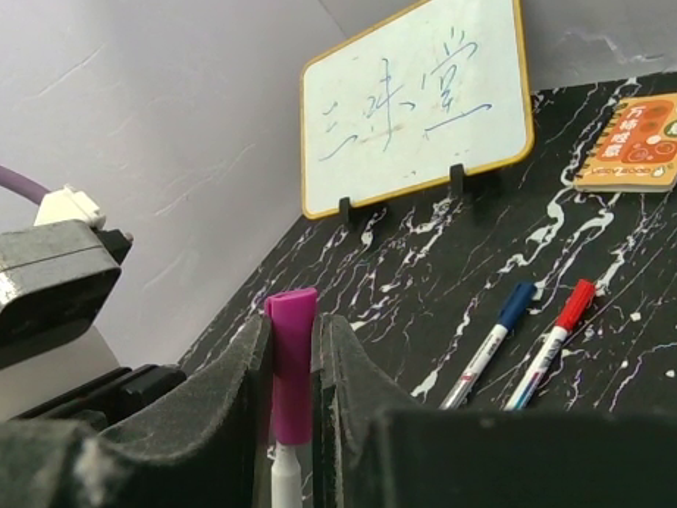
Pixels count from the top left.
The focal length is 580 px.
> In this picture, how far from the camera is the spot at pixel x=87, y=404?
0.186 meters
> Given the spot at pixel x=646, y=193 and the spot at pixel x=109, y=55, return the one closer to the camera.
The spot at pixel x=646, y=193
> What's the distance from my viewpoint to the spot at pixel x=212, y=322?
0.748 meters
